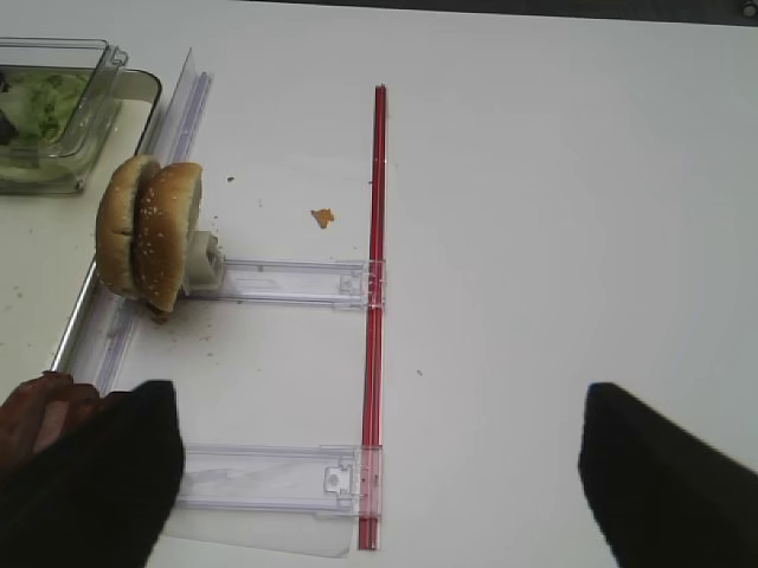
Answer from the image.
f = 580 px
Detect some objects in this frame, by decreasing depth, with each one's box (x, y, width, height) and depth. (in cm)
1. clear plastic container: [0, 38, 128, 156], 46.3 cm
2. green lettuce: [0, 71, 88, 75], 46.2 cm
3. brown crumb: [310, 208, 25, 22], 44.7 cm
4. red strip: [359, 85, 28, 465], 35.0 cm
5. sesame burger bun: [95, 155, 65, 144], 32.2 cm
6. sesame burger bun: [133, 162, 70, 150], 32.2 cm

